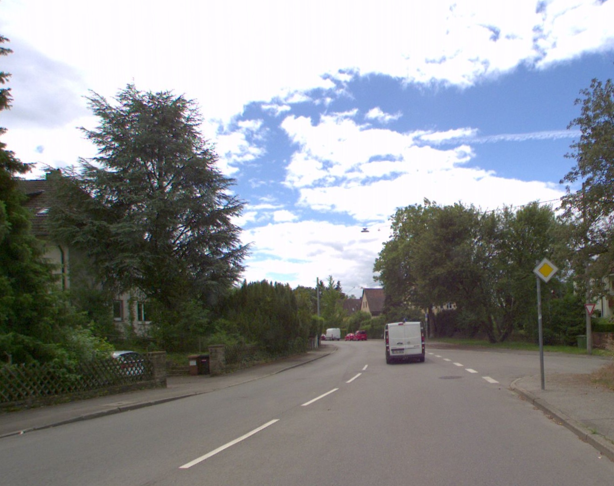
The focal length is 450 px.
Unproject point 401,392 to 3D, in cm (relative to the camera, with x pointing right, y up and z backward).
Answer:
(228, -357, -1036)

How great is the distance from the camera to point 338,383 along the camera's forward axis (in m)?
13.3

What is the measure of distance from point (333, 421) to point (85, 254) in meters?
26.8

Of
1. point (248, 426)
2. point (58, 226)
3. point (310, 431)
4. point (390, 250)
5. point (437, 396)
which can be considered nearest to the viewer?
point (310, 431)

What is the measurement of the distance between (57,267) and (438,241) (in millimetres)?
27033

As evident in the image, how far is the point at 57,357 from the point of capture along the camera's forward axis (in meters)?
12.8

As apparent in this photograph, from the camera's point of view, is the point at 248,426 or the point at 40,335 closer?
the point at 248,426

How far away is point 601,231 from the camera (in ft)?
38.3

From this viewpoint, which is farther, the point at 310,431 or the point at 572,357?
the point at 572,357

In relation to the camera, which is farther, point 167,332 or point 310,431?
point 167,332

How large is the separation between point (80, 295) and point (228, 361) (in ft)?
29.1

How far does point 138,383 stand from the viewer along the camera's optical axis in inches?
596

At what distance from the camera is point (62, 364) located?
42.5 ft

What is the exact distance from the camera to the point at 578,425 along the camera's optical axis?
5.52 metres

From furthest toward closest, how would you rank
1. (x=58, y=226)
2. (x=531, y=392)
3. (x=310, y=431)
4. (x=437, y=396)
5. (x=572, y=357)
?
(x=58, y=226), (x=572, y=357), (x=437, y=396), (x=531, y=392), (x=310, y=431)

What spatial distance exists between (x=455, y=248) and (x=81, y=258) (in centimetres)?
2446

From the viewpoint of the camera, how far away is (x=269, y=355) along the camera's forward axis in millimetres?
25315

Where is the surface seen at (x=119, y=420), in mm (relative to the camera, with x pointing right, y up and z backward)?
(-3851, -3720, -10051)

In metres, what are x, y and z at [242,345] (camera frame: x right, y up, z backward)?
(-3.14, -5.20, -23.62)

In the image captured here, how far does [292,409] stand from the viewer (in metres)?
8.92

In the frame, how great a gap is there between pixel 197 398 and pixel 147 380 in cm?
319

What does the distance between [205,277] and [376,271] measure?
92.0 ft

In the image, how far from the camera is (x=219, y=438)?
6.81 m
